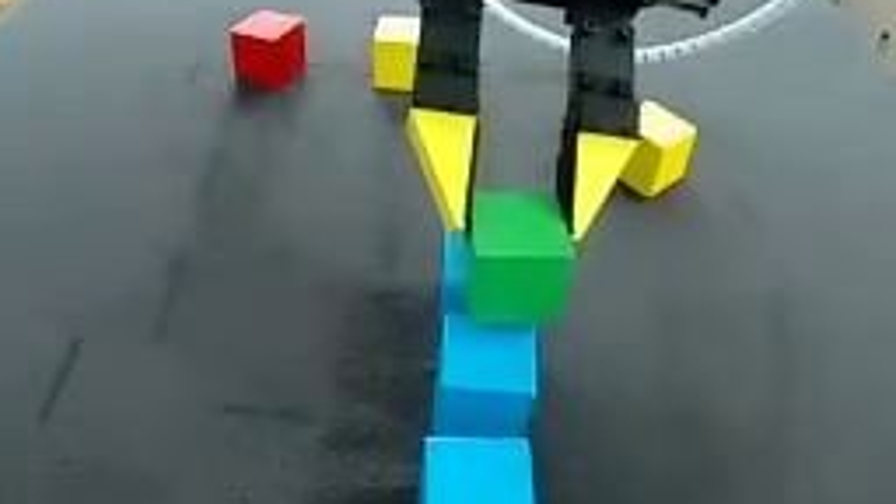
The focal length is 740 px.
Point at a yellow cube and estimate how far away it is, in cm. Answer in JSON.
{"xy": [663, 138], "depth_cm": 31.0}
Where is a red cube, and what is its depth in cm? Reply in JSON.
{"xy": [264, 40], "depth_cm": 37.5}
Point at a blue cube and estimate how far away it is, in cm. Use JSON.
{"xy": [474, 498], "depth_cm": 19.7}
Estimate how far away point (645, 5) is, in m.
0.227
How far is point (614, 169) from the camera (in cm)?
22.3
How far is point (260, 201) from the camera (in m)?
0.329
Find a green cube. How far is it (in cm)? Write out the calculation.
Position in the image: (523, 243)
Endpoints: (519, 194), (519, 323)
Size in pixels = 323 - 194 = 129 px
Actual size ≈ 4.1 cm
Depth = focal length * actual size / size in pixels = 740 * 4.1 / 129 = 23.5 cm
